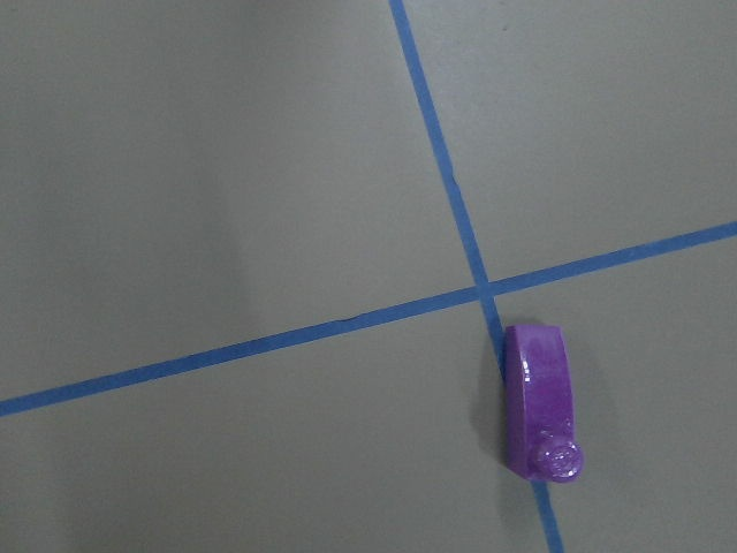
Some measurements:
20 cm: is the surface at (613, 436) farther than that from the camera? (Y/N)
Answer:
Y
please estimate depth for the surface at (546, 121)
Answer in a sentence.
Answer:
The surface at (546, 121) lies at roughly 39.1 cm from the camera.
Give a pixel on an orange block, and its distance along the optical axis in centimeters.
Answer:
The camera can't see the orange block from here.
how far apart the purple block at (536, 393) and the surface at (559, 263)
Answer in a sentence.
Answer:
The distance separating the purple block at (536, 393) and the surface at (559, 263) is roughly 9.9 cm.
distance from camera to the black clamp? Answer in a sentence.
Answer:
I can't answer that: there isn't a black clamp in the photo.
